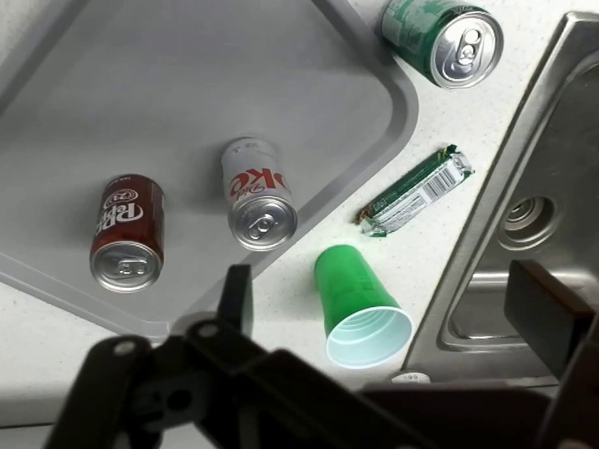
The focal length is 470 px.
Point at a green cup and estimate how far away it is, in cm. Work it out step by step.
Pixel: (368, 326)
Opposite edges: (315, 268), (386, 360)
Apparent span = sqrt((386 - 315)^2 + (360 - 268)^2) = 116 px
Actual span ≈ 12.7 cm
Depth = focal length * actual span / apparent span = 470 * 12.7 / 116 = 51.5 cm
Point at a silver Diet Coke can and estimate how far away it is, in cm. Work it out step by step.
Pixel: (256, 188)
Opposite edges: (228, 201), (288, 185)
Apparent span = sqrt((288 - 228)^2 + (201 - 185)^2) = 62 px
Actual span ≈ 5.0 cm
Depth = focal length * actual span / apparent span = 470 * 5.0 / 62 = 37.9 cm
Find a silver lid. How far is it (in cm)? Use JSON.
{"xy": [466, 52], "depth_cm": 32.8}
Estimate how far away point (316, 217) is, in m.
0.499
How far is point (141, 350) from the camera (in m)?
0.105
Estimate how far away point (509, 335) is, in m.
0.738
